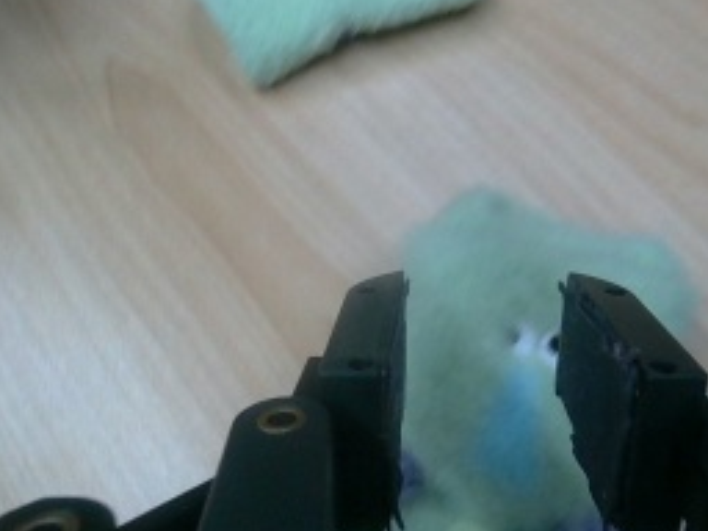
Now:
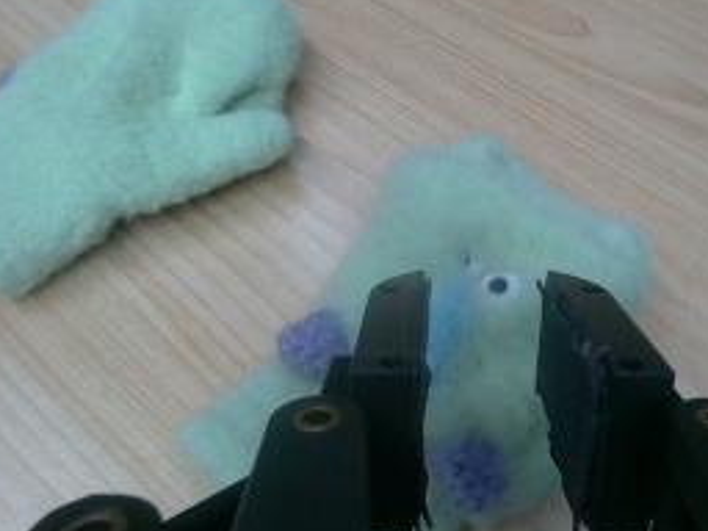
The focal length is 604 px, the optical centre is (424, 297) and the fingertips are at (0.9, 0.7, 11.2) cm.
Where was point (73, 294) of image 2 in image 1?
[306, 92]
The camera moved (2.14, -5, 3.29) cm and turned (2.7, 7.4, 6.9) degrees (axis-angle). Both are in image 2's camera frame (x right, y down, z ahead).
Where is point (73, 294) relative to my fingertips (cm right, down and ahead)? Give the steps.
Same point in image 1: (306, 92)
Lens distortion: small
Without the rotation = (306, 92) rotated by (-2.7, -7.4, -6.9) degrees = (202, 137)
Shift in y = 137 - 294 = -157 px
Pixels from centre = 137 - 297 = -160 px
Depth = (focal length * move down - pixels from centre * move ahead) / shift = (604 * (-5) - (-160) * 3.29) / (-157) = (-3020 - (-526.4)) / (-157) = -2493.6 / (-157) = 15.9 cm
Right of the camera = (x - centre x) * depth / focal length = (73 - 424) * 15.9 / 604 = -9.2 cm
Down from the camera = (y - centre y) * depth / focal length = (294 - 297) * 15.9 / 604 = -0.1 cm
From the fingertips = (right, down, depth) - fingertips = (-9.2, -0.1, 15.9) - (0.9, 0.7, 11.2) = (-10.1, -0.8, 4.7) cm
Would the fingertips close on that exact spot? no
